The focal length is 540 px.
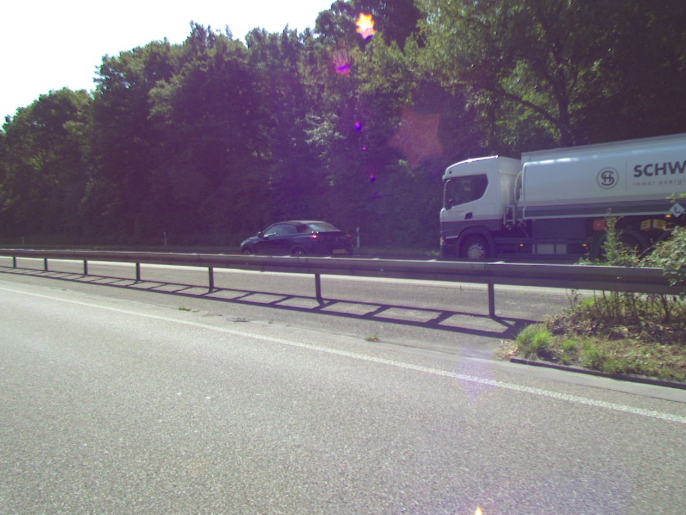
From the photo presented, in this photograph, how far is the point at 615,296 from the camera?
679 centimetres

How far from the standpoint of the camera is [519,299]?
910 centimetres

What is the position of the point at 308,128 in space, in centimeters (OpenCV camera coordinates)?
(-238, -880, 3798)

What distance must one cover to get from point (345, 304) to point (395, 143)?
71.7 feet

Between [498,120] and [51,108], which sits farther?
[51,108]

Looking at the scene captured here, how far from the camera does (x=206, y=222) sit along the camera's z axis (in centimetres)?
4273

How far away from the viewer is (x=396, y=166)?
1133 inches

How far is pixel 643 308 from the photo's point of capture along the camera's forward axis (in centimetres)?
689

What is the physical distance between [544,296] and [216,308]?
644 centimetres

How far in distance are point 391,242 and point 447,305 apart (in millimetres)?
6013

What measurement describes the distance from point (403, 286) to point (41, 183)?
7423cm

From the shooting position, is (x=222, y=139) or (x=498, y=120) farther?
(x=222, y=139)

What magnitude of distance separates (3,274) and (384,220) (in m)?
17.9

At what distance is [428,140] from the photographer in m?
28.2

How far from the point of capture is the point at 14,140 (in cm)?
7405

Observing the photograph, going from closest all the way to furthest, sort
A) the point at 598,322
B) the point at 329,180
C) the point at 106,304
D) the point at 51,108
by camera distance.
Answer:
the point at 598,322 → the point at 106,304 → the point at 329,180 → the point at 51,108

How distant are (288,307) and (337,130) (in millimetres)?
24617

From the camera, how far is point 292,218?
3444 centimetres

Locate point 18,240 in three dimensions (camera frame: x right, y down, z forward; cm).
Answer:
(-4315, -231, 7589)

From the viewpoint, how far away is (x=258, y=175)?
121ft

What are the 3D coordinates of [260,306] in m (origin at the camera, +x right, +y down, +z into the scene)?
(-1.61, 0.95, 10.99)

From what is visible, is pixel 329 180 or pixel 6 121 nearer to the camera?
pixel 329 180

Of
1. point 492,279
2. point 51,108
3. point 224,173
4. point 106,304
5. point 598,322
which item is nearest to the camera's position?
point 598,322
